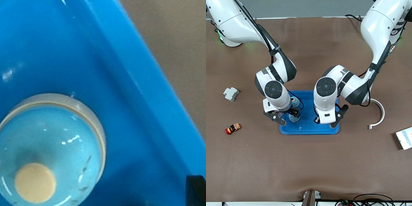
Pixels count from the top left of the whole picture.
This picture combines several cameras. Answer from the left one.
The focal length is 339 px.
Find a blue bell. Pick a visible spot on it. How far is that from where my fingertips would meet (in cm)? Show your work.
Where the fingertips would meet: pixel (86, 182), depth ~ 16.4 cm
Blue bell: pixel (50, 152), depth ~ 16.5 cm
Ahead = object depth - fingertip depth = 16.5 - 16.4 = 0.1 cm
Right of the fingertips ~ -1.8 cm
Down from the fingertips ~ -1.4 cm
Total distance = sqrt(ahead**2 + right**2 + down**2) = sqrt(0.1**2 + (-1.8)**2 + (-1.4)**2) = 2.3 cm
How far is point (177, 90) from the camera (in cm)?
19.8
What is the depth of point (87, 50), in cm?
19.1
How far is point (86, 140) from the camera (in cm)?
17.3
